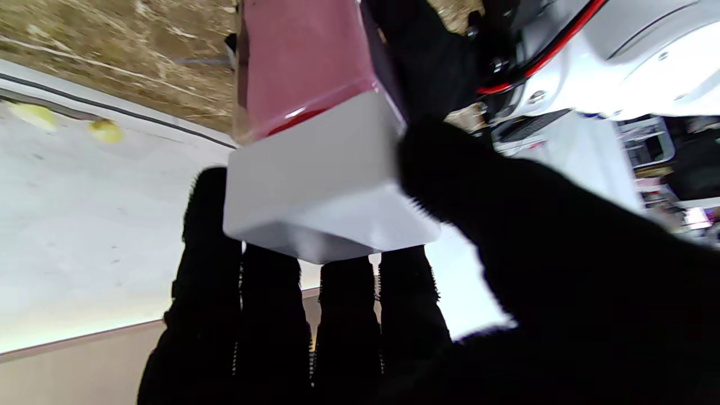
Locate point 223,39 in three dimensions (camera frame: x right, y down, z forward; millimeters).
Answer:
(-163, -208, 393)

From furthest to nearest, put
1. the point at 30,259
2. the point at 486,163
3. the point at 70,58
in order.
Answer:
the point at 70,58 > the point at 30,259 > the point at 486,163

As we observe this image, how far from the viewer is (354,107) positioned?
0.280ft

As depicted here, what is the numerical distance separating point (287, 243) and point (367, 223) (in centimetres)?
3.0

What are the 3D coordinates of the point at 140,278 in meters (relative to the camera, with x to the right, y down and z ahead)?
(-0.275, 0.101, 0.402)

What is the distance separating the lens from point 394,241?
109 millimetres

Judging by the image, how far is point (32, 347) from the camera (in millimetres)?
298

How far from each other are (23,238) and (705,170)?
3.17 m

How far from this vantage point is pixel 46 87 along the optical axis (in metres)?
0.41

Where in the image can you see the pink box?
(303,56)

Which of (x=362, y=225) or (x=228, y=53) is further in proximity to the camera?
(x=228, y=53)

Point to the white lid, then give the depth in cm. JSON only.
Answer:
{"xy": [320, 185], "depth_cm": 8.3}

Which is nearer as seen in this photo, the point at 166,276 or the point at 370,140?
the point at 370,140

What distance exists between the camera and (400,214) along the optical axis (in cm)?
8.9

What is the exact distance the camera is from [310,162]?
8.7cm

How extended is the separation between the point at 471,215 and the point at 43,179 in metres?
0.49

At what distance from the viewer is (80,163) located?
0.40m

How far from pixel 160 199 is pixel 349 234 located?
46.3 centimetres

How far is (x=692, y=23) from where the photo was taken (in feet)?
0.55
